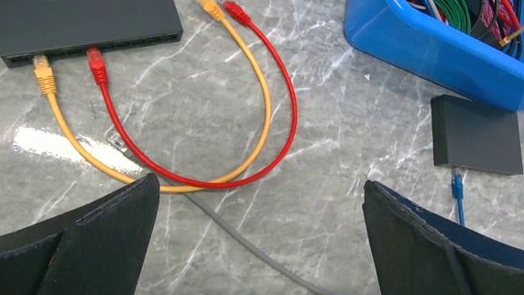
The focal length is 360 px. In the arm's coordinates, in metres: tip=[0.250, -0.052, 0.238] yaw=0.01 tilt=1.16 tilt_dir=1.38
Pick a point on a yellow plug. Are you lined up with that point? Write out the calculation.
Yellow plug: at (209, 5)
Where the gripper would land if lowered straight down: (171, 210)
Error right in the image ≈ 0.020 m
Error up in the image ≈ 0.226 m
Image right, in the arm's axes = (cos(yaw), sin(yaw)) = (cos(0.01), sin(0.01)) = (1.000, 0.010)
Image up, in the arm's axes = (-sin(yaw), cos(yaw)) = (-0.010, 1.000)
Move = error right · image right + error up · image up = 0.020 · (1.000, 0.010) + 0.226 · (-0.010, 1.000) = (0.018, 0.226) m
Target = tip + move = (0.250, -0.052) + (0.018, 0.226) = (0.268, 0.174) m
Length of the move = √(0.018² + 0.226²) = 0.227 m
Lined up (within 0.02 m)? 0.227 ≥ 0.02, so no
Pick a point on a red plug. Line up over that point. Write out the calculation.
Red plug: at (235, 11)
Where the gripper would land if lowered straight down: (171, 210)
Error right in the image ≈ 0.051 m
Error up in the image ≈ 0.225 m
Image right, in the arm's axes = (cos(yaw), sin(yaw)) = (cos(0.01), sin(0.01)) = (1.000, 0.010)
Image up, in the arm's axes = (-sin(yaw), cos(yaw)) = (-0.010, 1.000)
Move = error right · image right + error up · image up = 0.051 · (1.000, 0.010) + 0.225 · (-0.010, 1.000) = (0.049, 0.226) m
Target = tip + move = (0.250, -0.052) + (0.049, 0.226) = (0.299, 0.174) m
Length of the move = √(0.049² + 0.226²) = 0.231 m
Lined up before the move (within 0.02 m)? 0.231 ≥ 0.02, so no
